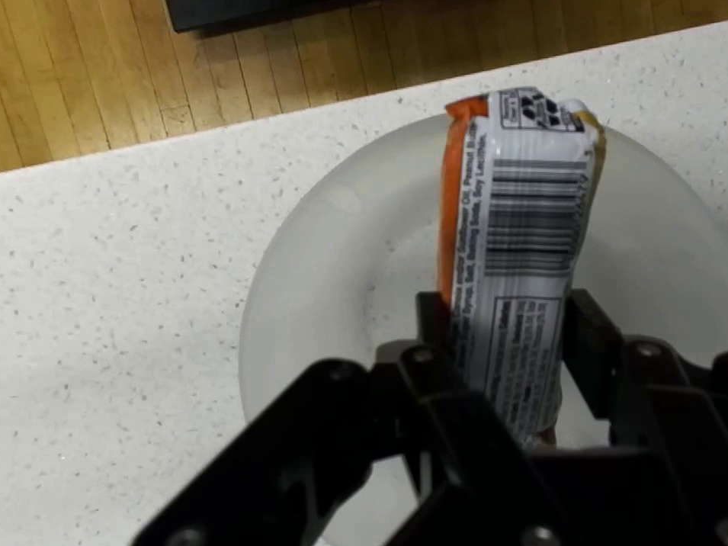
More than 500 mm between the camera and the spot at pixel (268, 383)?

no

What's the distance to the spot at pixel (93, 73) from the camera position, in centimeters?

112.3 cm, roughly.

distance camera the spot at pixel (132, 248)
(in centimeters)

About 29.8 cm from the camera.

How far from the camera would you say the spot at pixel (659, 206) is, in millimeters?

203 mm.

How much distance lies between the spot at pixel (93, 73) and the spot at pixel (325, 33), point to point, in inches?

That's roughly 18.2 in.

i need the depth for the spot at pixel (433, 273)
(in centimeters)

About 29.4 cm.

